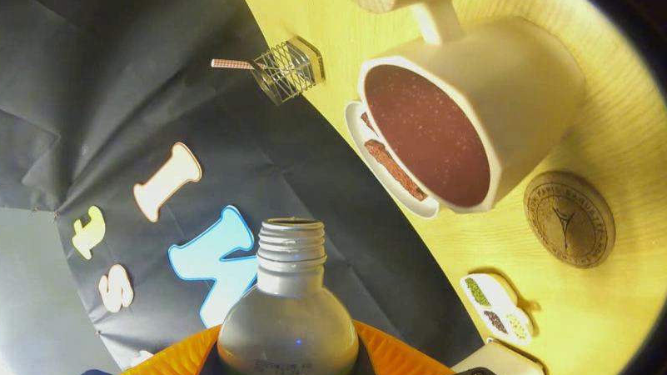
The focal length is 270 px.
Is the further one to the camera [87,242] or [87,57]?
[87,242]

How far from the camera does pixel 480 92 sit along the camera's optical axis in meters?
0.067

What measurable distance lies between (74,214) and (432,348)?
1488 mm

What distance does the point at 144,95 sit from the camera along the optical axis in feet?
2.283

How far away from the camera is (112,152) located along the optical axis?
786mm

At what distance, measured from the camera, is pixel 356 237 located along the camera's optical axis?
60.5cm

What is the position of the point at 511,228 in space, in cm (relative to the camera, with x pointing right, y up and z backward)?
(17.2, -3.8, -21.7)

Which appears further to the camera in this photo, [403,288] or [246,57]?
[246,57]

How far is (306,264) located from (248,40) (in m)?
0.884

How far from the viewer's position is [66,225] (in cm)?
82.5

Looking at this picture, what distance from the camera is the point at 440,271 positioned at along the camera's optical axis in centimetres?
56.1

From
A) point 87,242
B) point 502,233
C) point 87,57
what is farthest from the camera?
point 87,242

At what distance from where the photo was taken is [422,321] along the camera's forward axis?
1.748ft

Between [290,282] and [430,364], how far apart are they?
7.1cm

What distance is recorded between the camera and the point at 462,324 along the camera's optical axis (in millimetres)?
519

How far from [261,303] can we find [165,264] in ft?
2.518

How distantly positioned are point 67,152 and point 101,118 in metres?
0.234

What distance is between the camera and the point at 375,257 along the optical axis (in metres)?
0.588

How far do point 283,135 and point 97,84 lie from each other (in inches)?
24.71

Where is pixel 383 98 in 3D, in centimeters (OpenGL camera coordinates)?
(2.4, 4.7, -12.0)

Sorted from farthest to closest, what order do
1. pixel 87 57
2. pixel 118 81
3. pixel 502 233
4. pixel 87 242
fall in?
1. pixel 87 242
2. pixel 118 81
3. pixel 87 57
4. pixel 502 233

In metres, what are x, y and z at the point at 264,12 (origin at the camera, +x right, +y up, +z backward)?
(-0.108, 0.386, -0.406)

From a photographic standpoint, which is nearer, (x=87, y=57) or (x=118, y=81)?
(x=87, y=57)
